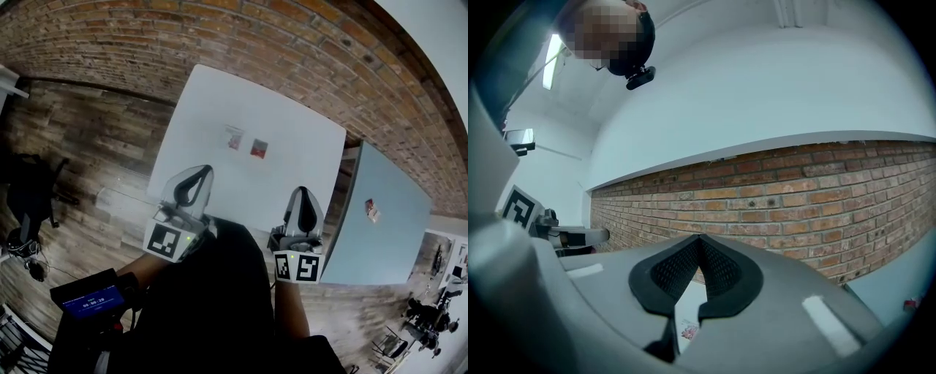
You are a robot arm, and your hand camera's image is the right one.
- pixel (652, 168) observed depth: 62 cm
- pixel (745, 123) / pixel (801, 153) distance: 29 cm
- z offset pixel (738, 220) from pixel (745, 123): 10 cm
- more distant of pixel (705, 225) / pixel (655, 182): pixel (655, 182)
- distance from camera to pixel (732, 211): 50 cm
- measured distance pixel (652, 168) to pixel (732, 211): 51 cm
